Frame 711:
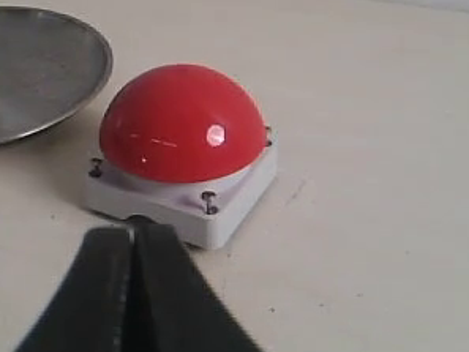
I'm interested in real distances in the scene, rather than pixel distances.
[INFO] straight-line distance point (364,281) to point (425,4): 35 cm.
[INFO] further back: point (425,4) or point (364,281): Point (425,4).
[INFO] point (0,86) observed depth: 55 cm.
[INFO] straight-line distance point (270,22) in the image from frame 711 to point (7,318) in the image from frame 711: 36 cm.
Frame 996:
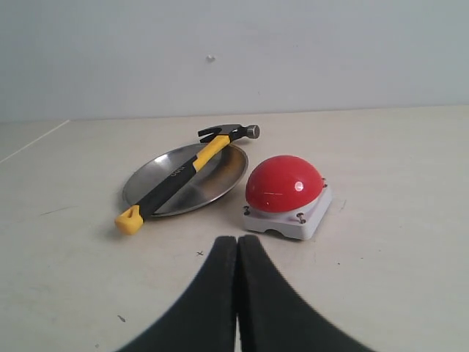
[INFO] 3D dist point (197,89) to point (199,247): 45 cm.
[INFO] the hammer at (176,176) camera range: 52 cm.
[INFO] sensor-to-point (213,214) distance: 49 cm.
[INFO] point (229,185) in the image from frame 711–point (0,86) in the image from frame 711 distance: 23 cm.
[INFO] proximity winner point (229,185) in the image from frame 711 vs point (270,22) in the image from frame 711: Point (229,185) in the image from frame 711.
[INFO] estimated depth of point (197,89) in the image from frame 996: 80 cm.
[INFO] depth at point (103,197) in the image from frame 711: 43 cm.
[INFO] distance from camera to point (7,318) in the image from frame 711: 38 cm.
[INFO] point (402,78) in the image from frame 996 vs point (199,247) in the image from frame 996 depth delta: 17 cm.
